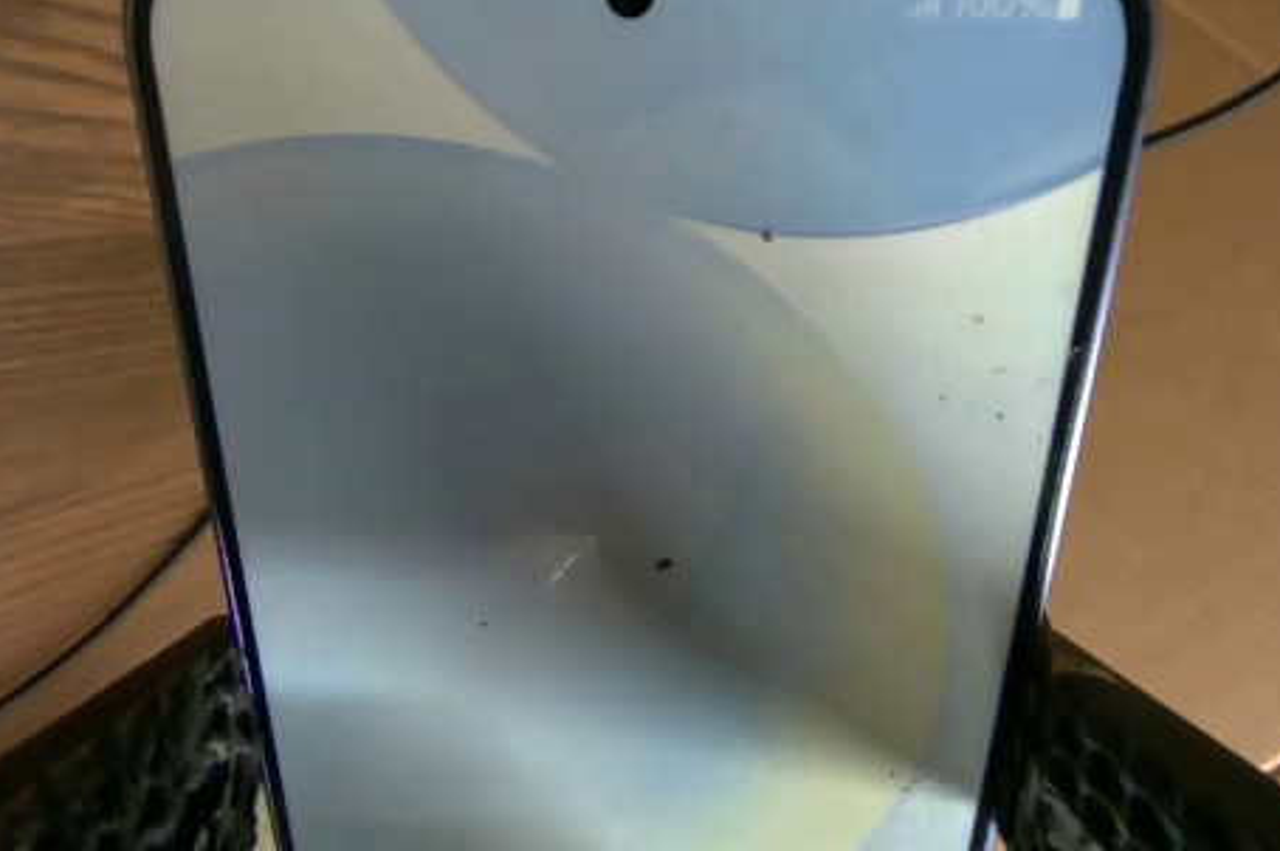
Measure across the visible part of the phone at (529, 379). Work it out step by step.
Physical size ≈ 7.2 cm
Edge pixels: (190, 378), (1087, 383)
Size in pixels = √((1087 − 190)² + (383 − 378)²) = 897 px
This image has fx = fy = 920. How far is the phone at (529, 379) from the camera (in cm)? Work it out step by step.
Distance = focal length × physical size / size in pixels = 920 × 7.2 / 897 = 7.4 cm
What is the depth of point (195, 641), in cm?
8.4
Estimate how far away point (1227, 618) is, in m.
0.595
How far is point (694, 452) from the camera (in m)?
0.076
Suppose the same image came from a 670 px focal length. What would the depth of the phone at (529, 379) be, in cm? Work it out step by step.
Distance = focal length × physical size / size in pixels = 670 × 7.2 / 897 = 5.4 cm
